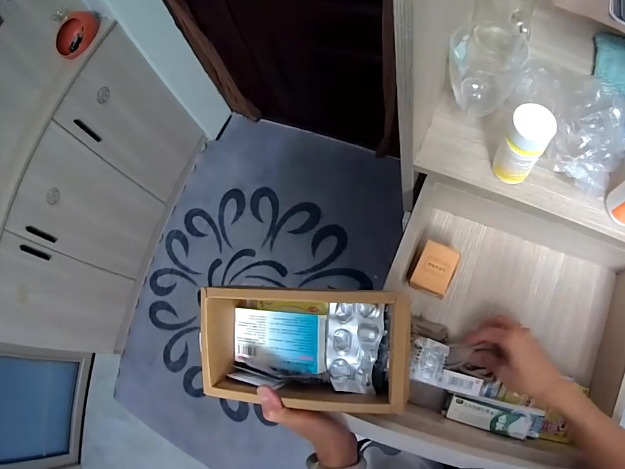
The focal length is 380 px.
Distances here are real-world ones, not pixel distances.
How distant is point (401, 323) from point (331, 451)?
0.157m

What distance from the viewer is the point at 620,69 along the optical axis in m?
0.375

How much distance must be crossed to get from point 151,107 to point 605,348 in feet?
5.274

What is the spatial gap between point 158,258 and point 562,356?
5.469ft

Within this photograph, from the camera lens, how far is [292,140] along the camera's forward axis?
1.617 m

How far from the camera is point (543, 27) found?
0.435 m

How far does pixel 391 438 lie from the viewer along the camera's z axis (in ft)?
1.181

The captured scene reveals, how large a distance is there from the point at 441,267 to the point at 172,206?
155.3 cm

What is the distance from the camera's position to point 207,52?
4.367 ft

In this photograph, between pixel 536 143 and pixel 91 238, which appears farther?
pixel 91 238

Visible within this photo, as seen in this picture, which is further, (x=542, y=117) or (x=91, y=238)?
(x=91, y=238)

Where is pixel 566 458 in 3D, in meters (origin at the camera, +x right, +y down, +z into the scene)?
(0.285, 0.284, 0.320)

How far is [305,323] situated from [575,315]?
1.290 ft

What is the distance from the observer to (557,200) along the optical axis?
37.0cm

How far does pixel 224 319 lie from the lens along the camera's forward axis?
40.1cm

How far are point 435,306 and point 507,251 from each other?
5.40 inches

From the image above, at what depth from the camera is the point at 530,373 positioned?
347mm

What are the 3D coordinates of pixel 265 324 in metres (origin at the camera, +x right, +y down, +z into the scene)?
(-0.055, 0.096, 0.404)

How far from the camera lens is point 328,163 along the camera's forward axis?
153.0 centimetres

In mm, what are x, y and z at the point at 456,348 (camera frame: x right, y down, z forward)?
(184, 153, 454)
